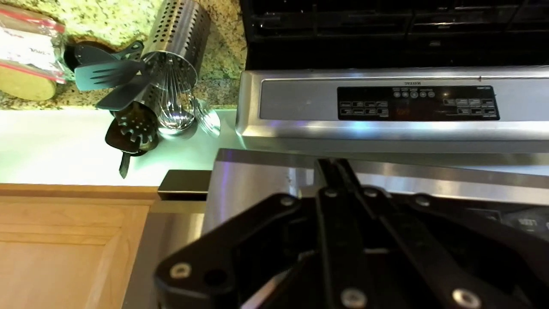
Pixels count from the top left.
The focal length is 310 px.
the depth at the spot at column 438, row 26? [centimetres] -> 72.1 centimetres.
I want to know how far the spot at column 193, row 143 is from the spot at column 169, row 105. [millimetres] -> 147 millimetres.
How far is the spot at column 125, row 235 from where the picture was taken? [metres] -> 0.369 metres.
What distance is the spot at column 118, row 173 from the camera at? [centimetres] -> 80.7 centimetres.
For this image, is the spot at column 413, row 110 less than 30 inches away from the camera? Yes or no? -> Yes.
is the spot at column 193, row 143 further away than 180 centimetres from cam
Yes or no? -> No.
